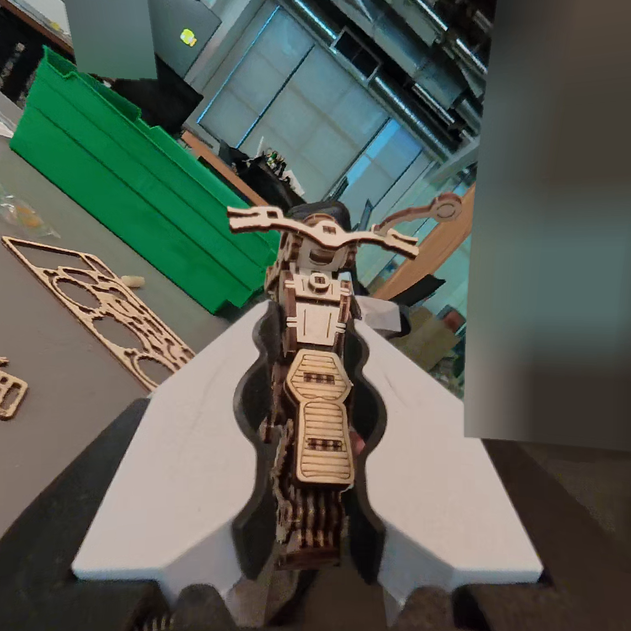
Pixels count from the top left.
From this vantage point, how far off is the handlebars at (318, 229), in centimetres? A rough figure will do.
The depth is 15 cm.
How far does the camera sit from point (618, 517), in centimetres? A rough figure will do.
It's roughly 20 cm from the lens.
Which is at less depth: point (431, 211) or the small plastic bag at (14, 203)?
Point (431, 211), it seems.
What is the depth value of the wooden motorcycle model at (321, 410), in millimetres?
It's 121 mm away.
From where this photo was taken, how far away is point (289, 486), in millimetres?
Roughly 115 mm from the viewpoint.
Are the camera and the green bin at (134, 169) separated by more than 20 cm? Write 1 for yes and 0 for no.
1
